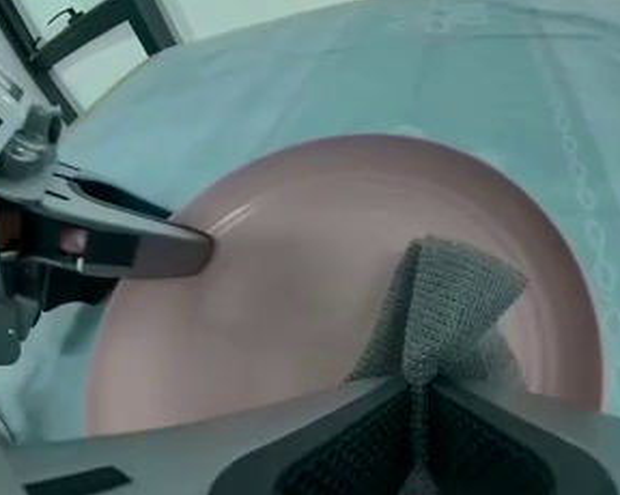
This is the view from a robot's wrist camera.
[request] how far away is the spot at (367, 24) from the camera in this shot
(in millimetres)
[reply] Depth: 423 mm.
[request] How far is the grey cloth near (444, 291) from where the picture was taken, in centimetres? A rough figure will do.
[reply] Roughly 10 cm.
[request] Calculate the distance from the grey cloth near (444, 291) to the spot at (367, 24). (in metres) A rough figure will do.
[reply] Approximately 0.47 m.
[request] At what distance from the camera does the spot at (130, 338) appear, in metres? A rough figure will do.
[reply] That's 0.20 m.
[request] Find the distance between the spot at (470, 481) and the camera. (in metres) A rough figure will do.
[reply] The camera is 0.07 m from the spot at (470, 481).
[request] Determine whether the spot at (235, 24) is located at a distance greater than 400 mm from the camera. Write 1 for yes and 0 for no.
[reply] 1
